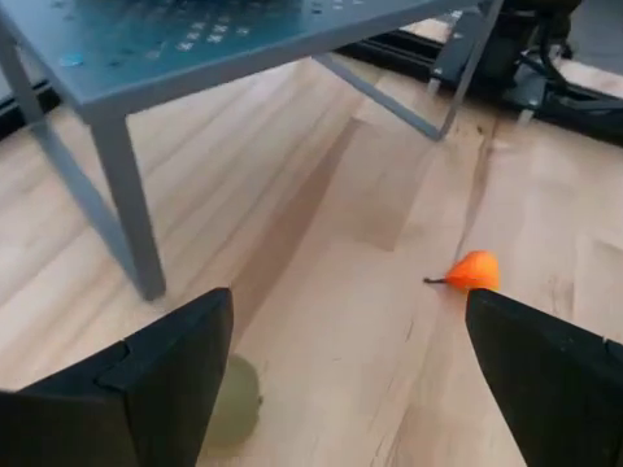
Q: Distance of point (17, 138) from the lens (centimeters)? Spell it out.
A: thirty-seven centimetres
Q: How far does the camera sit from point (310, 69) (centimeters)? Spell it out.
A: forty-nine centimetres
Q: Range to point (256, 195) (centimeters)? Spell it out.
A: thirty-five centimetres
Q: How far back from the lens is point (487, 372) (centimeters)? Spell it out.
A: ten centimetres
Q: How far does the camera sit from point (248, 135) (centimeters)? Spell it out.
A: forty centimetres
